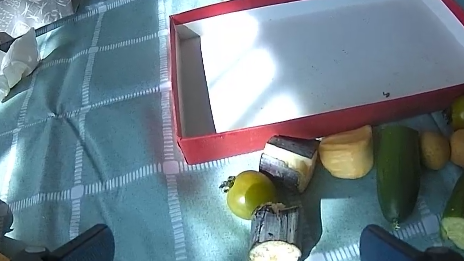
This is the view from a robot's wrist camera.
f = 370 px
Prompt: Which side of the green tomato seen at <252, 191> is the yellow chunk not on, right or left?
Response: left

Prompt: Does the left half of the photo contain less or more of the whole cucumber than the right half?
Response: less

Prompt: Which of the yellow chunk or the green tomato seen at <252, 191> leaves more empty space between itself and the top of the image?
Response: the green tomato

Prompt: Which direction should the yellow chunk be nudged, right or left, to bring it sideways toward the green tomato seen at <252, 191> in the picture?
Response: left

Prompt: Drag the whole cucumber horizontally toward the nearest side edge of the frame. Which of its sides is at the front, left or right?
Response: right

